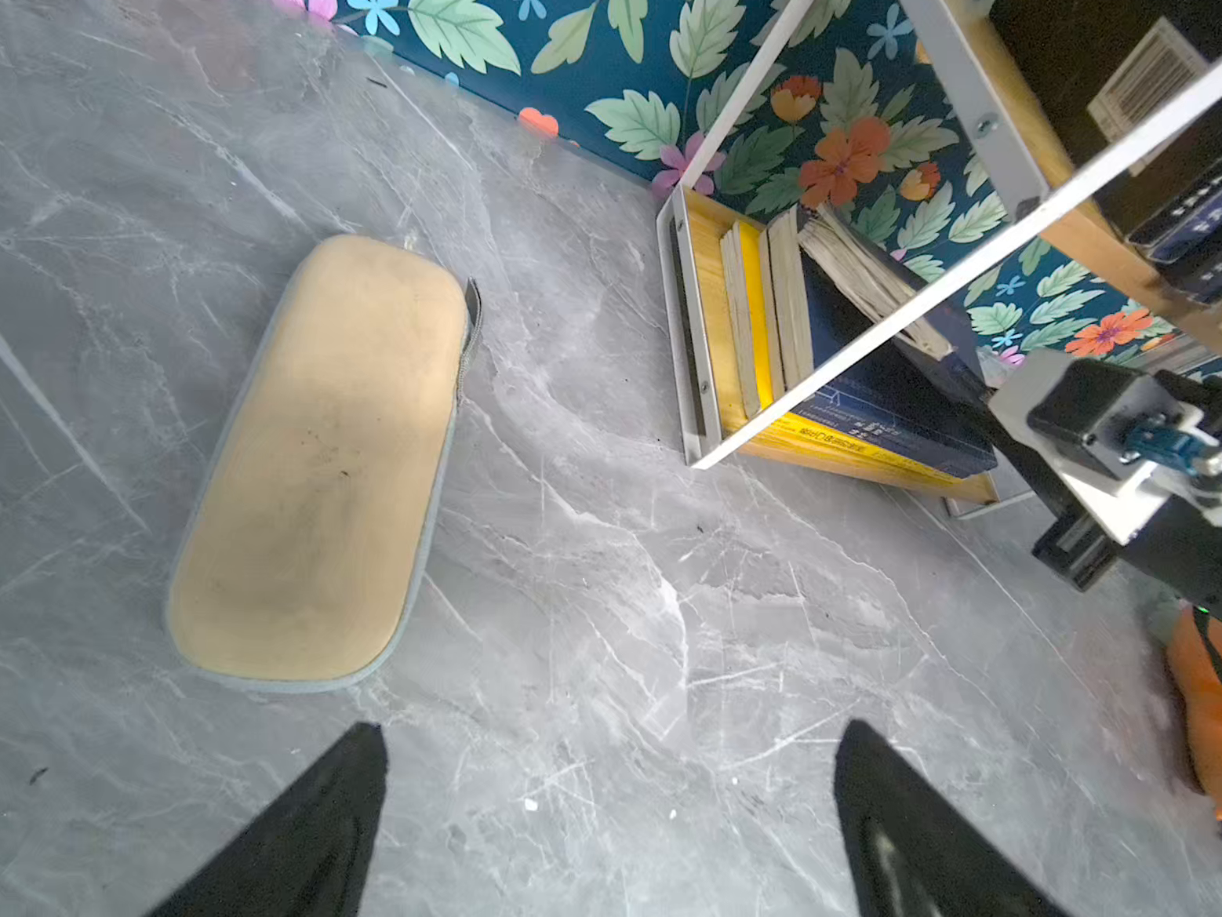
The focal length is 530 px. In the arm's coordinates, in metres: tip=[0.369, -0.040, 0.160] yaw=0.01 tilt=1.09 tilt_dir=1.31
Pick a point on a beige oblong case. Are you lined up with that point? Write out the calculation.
Beige oblong case: at (308, 536)
Where the gripper would land if lowered vertically: (434, 782)
Gap right in the picture: about -0.062 m
Gap up in the picture: about 0.065 m
Picture right, in the arm's axes = (cos(yaw), sin(yaw)) = (cos(0.01), sin(0.01)) = (1.000, 0.010)
Picture up, in the arm's axes = (-sin(yaw), cos(yaw)) = (-0.010, 1.000)
Move = gap right * picture right + gap up * picture up = -0.062 * (1.000, 0.010) + 0.065 * (-0.010, 1.000) = (-0.063, 0.064) m
Goal = tip + move = (0.369, -0.040) + (-0.063, 0.064) = (0.306, 0.024) m
Length of the move = sqrt((-0.063)^2 + 0.064^2) = 0.090 m
Lined up (within 0.02 m)? 0.090 >= 0.02, so no
